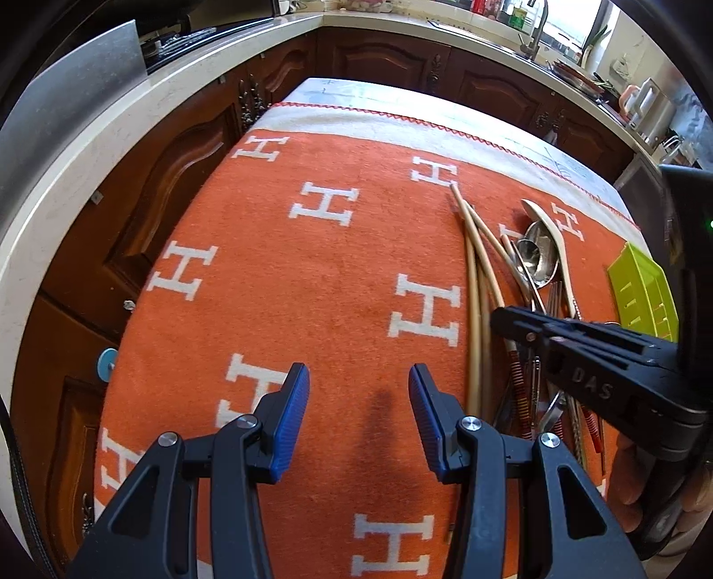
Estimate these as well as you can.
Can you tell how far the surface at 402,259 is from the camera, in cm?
18.8
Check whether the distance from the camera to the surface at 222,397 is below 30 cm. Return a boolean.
True
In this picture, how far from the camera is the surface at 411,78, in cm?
56.1
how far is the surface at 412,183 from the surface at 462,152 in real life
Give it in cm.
10.4
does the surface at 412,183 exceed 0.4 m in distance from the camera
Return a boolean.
False
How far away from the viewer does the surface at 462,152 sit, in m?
0.264
